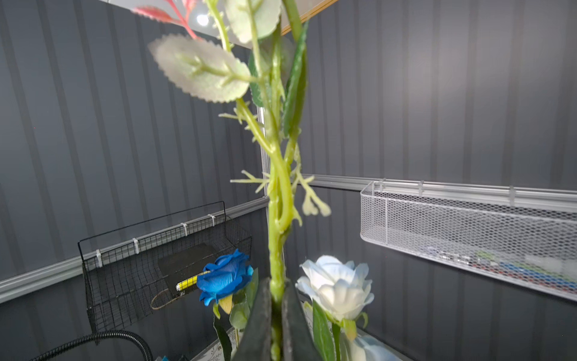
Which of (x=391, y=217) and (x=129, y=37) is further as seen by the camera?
(x=129, y=37)

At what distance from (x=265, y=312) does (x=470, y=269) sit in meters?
0.449

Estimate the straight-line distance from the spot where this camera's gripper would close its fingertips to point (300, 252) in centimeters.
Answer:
78.0

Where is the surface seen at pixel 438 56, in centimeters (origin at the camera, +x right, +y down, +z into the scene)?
(34.3, -23.8, 42.9)

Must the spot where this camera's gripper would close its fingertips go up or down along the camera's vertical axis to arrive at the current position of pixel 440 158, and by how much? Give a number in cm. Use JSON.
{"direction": "up", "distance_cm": 8.7}

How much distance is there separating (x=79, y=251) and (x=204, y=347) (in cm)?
50.5

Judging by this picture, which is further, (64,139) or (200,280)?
(64,139)

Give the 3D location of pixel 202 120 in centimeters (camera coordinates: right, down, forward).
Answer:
(-24.3, -16.7, 65.6)

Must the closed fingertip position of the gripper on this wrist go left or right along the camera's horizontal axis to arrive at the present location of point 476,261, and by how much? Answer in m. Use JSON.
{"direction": "right", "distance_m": 0.350}

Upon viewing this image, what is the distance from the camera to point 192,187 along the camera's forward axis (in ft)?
2.105

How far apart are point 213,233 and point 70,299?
35.0cm

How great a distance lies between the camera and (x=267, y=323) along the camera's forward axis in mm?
69

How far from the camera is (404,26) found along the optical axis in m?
0.461

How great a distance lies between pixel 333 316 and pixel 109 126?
602 millimetres

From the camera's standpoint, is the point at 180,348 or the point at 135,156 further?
the point at 180,348

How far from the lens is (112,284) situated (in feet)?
1.632

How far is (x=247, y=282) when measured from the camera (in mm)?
247

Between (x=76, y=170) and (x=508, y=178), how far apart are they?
2.949 feet

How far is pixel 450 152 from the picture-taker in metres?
0.441

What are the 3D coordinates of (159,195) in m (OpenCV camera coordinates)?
(-0.336, 0.053, 0.575)

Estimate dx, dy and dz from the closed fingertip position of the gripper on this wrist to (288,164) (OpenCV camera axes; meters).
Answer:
(0.005, -0.055, -0.009)

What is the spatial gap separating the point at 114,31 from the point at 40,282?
547 millimetres

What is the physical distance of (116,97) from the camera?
1.639 ft

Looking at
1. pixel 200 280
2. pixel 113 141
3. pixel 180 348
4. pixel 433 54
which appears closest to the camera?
pixel 200 280

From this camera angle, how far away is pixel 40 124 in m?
0.414

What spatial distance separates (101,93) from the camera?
47.9 cm

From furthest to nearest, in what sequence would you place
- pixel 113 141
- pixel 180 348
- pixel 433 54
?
1. pixel 180 348
2. pixel 113 141
3. pixel 433 54
